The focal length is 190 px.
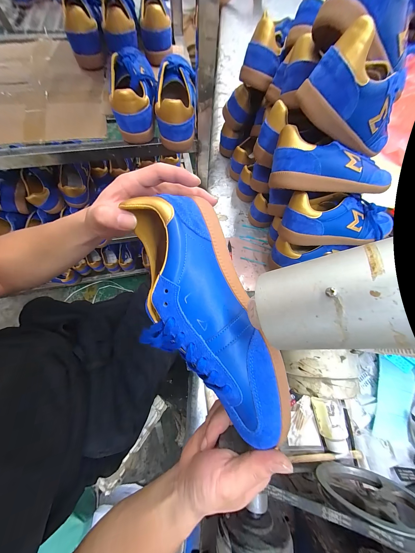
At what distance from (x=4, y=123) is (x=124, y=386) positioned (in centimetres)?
66.5

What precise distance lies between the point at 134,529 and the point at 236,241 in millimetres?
525

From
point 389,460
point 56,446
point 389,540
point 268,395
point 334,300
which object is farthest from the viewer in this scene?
point 389,460

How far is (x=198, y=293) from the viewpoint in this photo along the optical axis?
0.558ft

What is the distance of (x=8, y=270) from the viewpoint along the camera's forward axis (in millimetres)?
299

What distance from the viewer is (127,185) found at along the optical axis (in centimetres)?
21.1

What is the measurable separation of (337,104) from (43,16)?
276.5 cm

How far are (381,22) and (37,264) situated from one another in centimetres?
58.6

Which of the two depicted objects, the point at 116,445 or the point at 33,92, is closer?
the point at 116,445

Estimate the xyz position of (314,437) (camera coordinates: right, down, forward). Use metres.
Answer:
(0.210, 0.316, 0.377)

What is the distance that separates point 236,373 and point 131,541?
10.00 inches

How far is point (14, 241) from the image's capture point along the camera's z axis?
0.29 m

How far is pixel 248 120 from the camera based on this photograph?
52.1cm

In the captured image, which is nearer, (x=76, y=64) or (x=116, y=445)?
(x=116, y=445)

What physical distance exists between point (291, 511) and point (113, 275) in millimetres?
1105

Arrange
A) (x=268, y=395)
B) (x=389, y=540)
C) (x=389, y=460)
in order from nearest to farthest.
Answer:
(x=268, y=395) < (x=389, y=540) < (x=389, y=460)

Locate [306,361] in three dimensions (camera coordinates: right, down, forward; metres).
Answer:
(0.134, 0.116, 0.260)

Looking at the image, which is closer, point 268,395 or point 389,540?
point 268,395

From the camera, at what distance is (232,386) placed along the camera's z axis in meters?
0.16

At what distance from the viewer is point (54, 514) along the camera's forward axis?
28.7 cm

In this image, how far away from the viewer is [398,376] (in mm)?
413

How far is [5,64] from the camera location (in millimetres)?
518

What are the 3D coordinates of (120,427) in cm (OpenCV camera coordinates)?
(-15.6, 27.1, 34.4)
